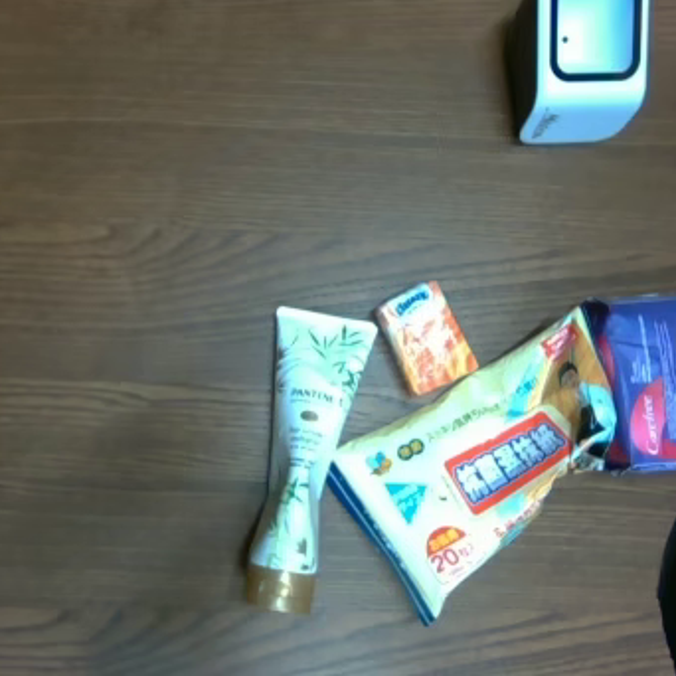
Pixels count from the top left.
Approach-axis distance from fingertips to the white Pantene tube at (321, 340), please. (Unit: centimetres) ~35.5 centimetres
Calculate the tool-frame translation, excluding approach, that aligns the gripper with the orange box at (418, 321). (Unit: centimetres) right 7.9 centimetres, then down 14.0 centimetres
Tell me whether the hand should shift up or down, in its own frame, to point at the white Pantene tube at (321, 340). down
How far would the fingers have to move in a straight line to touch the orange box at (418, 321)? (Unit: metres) ~0.398 metres
